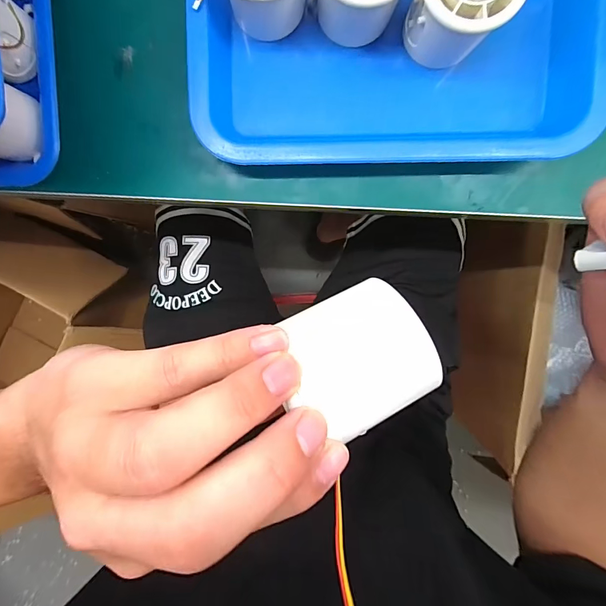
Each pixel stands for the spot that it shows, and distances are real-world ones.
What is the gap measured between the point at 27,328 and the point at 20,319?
3.2 cm

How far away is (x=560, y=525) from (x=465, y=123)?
0.960ft

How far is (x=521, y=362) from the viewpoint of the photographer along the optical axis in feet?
2.08

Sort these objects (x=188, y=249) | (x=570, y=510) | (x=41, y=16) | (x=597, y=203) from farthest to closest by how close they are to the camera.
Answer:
(x=188, y=249) → (x=570, y=510) → (x=41, y=16) → (x=597, y=203)

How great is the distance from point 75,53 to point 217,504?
1.026ft

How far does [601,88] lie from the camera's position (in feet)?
0.73

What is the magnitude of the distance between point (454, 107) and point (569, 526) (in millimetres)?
304

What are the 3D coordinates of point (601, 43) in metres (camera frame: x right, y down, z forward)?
(0.178, -0.158, 0.219)

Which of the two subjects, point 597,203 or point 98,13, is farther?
point 98,13

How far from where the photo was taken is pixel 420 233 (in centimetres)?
53.1

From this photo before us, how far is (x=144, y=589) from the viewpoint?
0.24 metres

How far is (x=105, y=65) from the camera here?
241 millimetres

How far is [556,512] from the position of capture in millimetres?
289

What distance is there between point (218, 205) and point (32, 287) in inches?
15.10

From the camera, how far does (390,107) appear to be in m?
0.26

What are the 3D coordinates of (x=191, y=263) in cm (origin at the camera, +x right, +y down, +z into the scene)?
(-15.0, -5.4, 46.1)

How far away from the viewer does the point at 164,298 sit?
0.47 m

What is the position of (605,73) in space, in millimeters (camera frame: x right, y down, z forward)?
(181, -140, 221)

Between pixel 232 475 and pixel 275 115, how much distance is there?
0.802 feet

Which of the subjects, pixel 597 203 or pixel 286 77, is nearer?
pixel 597 203

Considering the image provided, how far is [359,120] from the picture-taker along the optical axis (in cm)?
26.3

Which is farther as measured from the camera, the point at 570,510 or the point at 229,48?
the point at 570,510

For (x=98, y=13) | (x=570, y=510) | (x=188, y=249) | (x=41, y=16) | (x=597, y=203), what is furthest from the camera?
(x=188, y=249)
